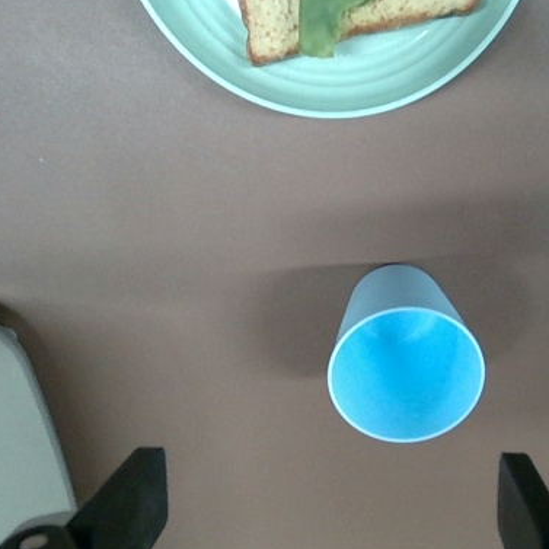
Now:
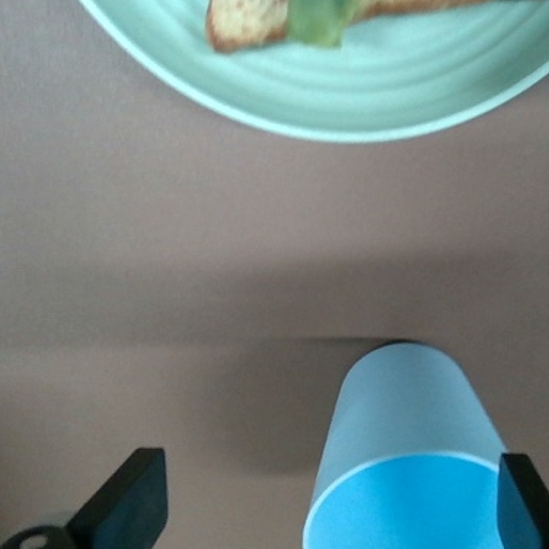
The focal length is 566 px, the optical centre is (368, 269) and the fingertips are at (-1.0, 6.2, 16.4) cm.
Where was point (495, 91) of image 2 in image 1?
[438, 77]
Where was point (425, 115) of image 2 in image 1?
[393, 97]
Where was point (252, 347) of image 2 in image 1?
[285, 275]
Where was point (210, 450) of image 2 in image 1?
[258, 359]
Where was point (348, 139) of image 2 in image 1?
[343, 116]
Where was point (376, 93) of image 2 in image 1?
[359, 85]
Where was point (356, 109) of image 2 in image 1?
[347, 97]
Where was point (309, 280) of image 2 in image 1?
[323, 222]
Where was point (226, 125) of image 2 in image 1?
[260, 114]
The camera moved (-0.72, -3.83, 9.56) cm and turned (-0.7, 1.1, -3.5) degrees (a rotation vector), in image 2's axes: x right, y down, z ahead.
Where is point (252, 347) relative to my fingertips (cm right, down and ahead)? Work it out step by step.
Match in image 1: (285, 275)
Lens distortion: small
Corrected for the turn = (285, 275) rotated by (0.7, -1.1, 3.5) degrees = (274, 263)
Disparity in y = 263 - 347 = -84 px
Pixels from centre = 263 - 269 = -6 px
Depth = (focal length * move down - pixels from centre * move ahead) / disparity = (566 * (-3.83) - (-6) * 9.56) / (-84) = (-2167.78 - (-57.36)) / (-84) = -2110.42 / (-84) = 25.1 cm
Right of the camera = (x - centre x) * depth / focal length = (252 - 368) * 25.1 / 566 = -5.1 cm
Down from the camera = (y - centre y) * depth / focal length = (347 - 269) * 25.1 / 566 = 3.5 cm
From the fingertips = (right, down, depth) - fingertips = (-5.1, 3.5, 25.1) - (-1.0, 6.2, 16.4) = (-4.1, -2.7, 8.7) cm
Between the fingers? no
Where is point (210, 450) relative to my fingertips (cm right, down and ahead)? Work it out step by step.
Match in image 1: (258, 359)
Lens distortion: small
Corrected for the turn = (258, 359) rotated by (0.7, -1.1, 3.5) degrees = (242, 345)
Disparity in y = 345 - 450 = -105 px
Pixels from centre = 345 - 269 = 76 px
Depth = (focal length * move down - pixels from centre * move ahead) / disparity = (566 * (-3.83) - 76 * 9.56) / (-105) = (-2167.78 - 726.56) / (-105) = -2894.34 / (-105) = 27.6 cm
Right of the camera = (x - centre x) * depth / focal length = (210 - 368) * 27.6 / 566 = -7.7 cm
Down from the camera = (y - centre y) * depth / focal length = (450 - 269) * 27.6 / 566 = 8.8 cm
From the fingertips = (right, down, depth) - fingertips = (-7.7, 8.8, 27.6) - (-1.0, 6.2, 16.4) = (-6.7, 2.6, 11.2) cm
Between the fingers? no
